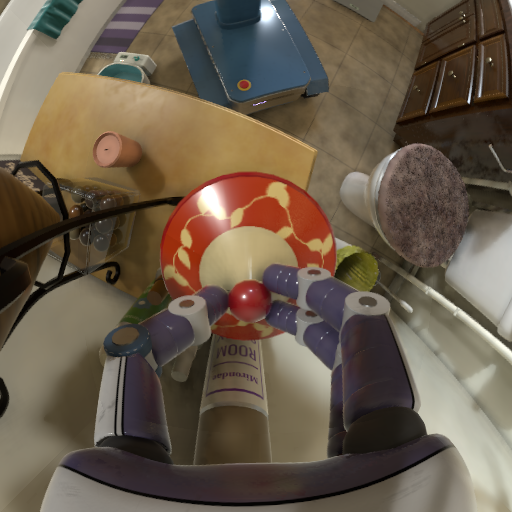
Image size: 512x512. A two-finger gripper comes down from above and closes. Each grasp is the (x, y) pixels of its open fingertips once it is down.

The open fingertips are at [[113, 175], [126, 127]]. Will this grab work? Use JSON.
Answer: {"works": true}

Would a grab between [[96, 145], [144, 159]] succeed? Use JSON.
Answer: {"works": true}

